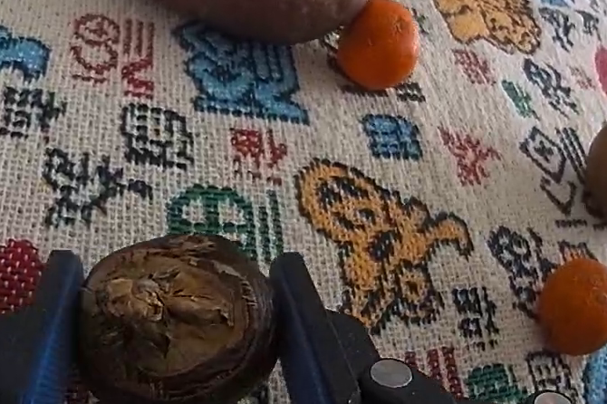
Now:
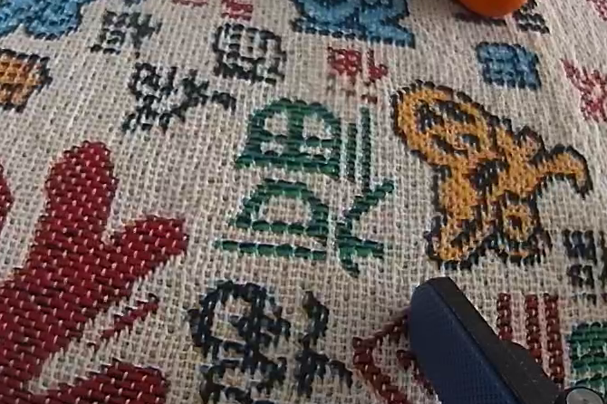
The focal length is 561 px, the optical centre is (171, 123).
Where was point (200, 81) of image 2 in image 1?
[114, 169]
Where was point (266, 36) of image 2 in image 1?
[171, 117]
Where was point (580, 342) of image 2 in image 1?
[476, 384]
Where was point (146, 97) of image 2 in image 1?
[63, 187]
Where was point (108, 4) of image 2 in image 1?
[7, 79]
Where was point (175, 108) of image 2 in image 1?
[94, 199]
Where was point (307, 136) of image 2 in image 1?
[223, 222]
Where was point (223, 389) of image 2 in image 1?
out of view
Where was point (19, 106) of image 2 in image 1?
out of view
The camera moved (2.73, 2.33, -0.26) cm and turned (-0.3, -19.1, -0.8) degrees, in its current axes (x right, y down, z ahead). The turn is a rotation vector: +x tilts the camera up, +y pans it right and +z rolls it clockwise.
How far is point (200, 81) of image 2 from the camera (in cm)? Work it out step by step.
Match in image 1: (114, 169)
Lens distortion: small
Corrected for the turn = (114, 169) rotated by (0.3, 19.1, 0.8) degrees = (303, 168)
Parallax in x = 303 - 200 = 103 px
Pixels from centre = 303 - 171 = 132 px
Depth = (focal length * move right - pixels from centre * move ahead) / parallax = (561 * 2.73 - 132 * (-0.26)) / 103 = (1531.53 - (-34.32)) / 103 = 1565.85 / 103 = 15.2 cm
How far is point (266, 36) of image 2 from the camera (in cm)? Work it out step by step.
Match in image 1: (171, 117)
Lens distortion: small
Corrected for the turn = (171, 117) rotated by (0.3, 19.1, 0.8) degrees = (365, 115)
Parallax in x = 365 - 266 = 99 px
Pixels from centre = 365 - 171 = 194 px
Depth = (focal length * move right - pixels from centre * move ahead) / parallax = (561 * 2.73 - 194 * (-0.26)) / 99 = (1531.53 - (-50.44)) / 99 = 1581.97 / 99 = 16.0 cm
